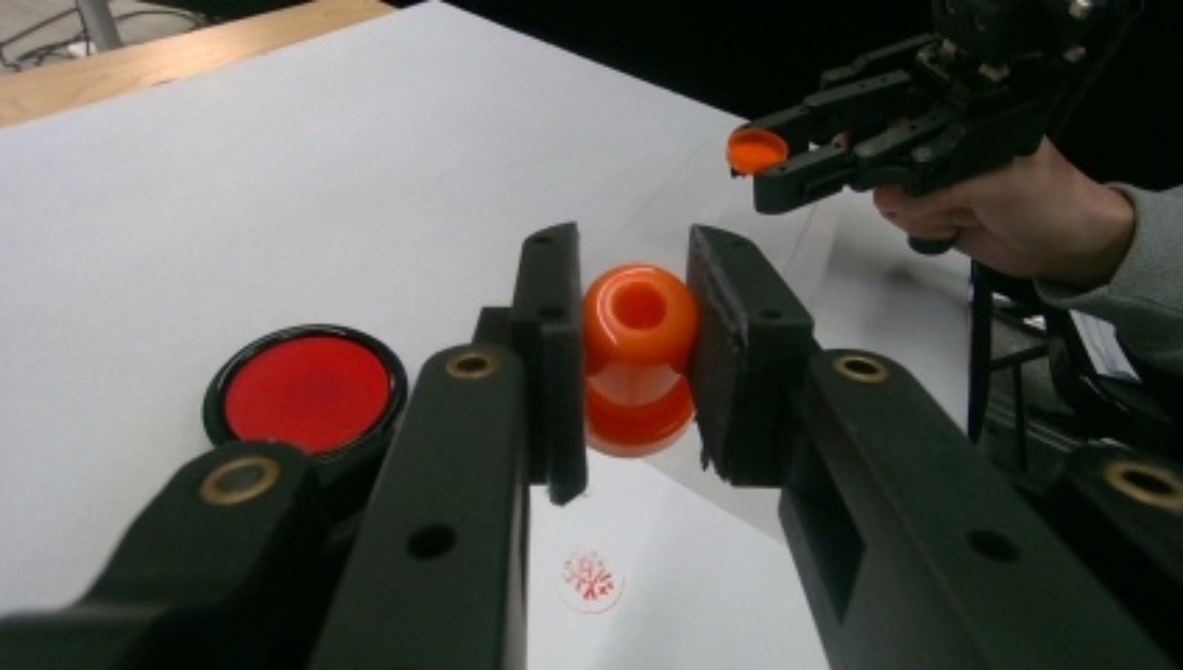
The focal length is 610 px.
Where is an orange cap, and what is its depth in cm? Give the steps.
Pixel: (757, 146)
Endpoints: (726, 152), (788, 152)
Span in pixels = 788 - 726 = 62 px
Physical span ≈ 2.8 cm
Distance = focal length * physical span / span in pixels = 610 * 2.8 / 62 = 27.5 cm
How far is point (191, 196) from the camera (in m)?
0.301
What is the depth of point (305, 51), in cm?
43.9
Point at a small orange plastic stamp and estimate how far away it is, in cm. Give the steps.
Pixel: (637, 300)
Endpoints: (640, 266), (640, 453)
Span in pixels = 453 - 266 = 187 px
Physical span ≈ 3.2 cm
Distance = focal length * physical span / span in pixels = 610 * 3.2 / 187 = 10.4 cm
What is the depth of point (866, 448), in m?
0.061
